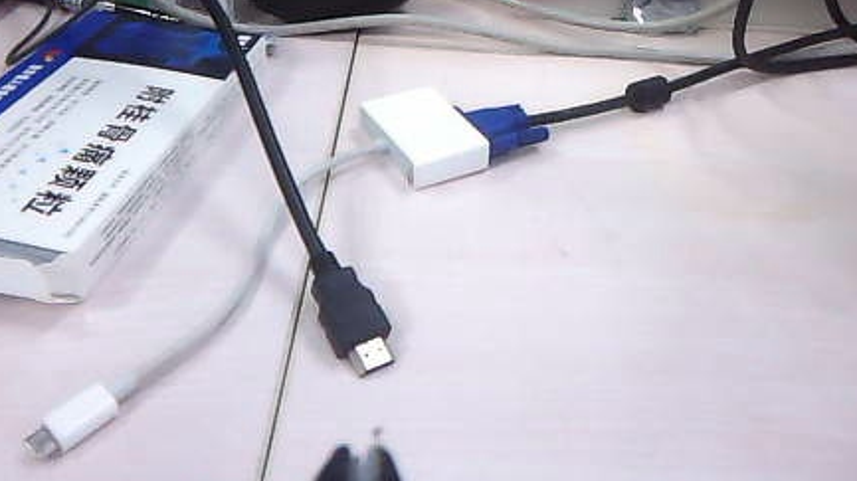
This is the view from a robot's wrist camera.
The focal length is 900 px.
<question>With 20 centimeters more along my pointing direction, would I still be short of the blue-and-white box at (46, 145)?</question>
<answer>Yes</answer>
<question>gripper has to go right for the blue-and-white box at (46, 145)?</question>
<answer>No</answer>
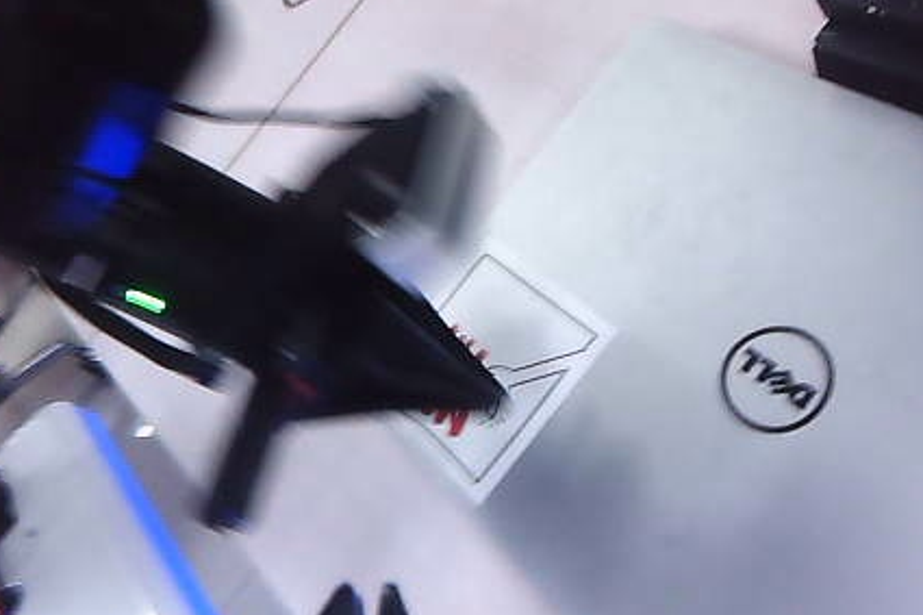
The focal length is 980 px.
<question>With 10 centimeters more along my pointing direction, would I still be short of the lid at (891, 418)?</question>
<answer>Yes</answer>
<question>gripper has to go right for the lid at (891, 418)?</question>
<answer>Yes</answer>
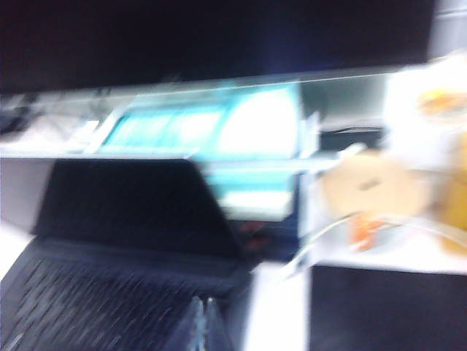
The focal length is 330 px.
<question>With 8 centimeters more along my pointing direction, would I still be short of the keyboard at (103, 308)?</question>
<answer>Yes</answer>
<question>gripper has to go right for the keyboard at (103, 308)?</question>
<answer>No</answer>
